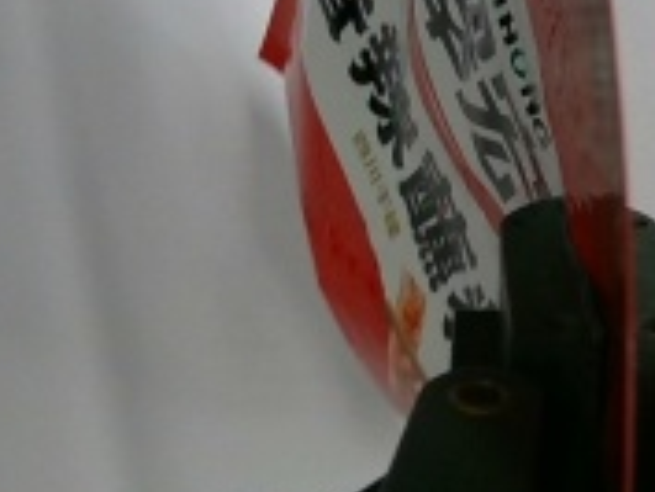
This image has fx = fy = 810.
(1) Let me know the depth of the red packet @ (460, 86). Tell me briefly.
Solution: From the lens, the red packet @ (460, 86) is about 13.3 centimetres away.
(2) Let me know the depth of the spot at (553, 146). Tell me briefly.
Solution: The spot at (553, 146) has a depth from the camera of 9.5 centimetres.
